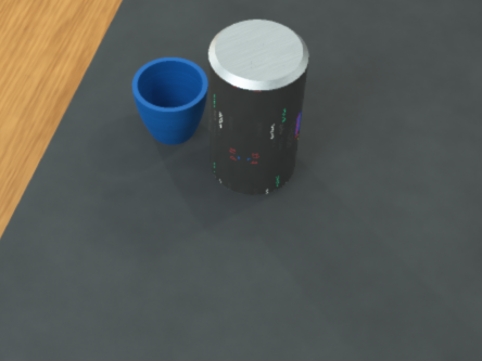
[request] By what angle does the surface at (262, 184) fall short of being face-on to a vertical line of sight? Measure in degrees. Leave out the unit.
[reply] 90
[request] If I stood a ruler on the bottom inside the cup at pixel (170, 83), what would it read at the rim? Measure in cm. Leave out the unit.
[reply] 4.4
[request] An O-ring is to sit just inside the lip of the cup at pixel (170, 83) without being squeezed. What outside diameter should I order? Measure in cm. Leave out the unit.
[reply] 4.9
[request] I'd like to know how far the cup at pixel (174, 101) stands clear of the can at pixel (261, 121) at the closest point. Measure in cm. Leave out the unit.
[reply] 1.2
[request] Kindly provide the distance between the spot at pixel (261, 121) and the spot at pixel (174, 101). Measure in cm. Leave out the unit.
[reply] 13.3
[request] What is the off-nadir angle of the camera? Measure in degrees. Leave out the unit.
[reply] 37
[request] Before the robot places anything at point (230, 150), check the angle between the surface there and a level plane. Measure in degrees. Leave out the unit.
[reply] 90
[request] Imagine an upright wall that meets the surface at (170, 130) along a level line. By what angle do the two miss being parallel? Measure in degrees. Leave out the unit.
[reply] 12
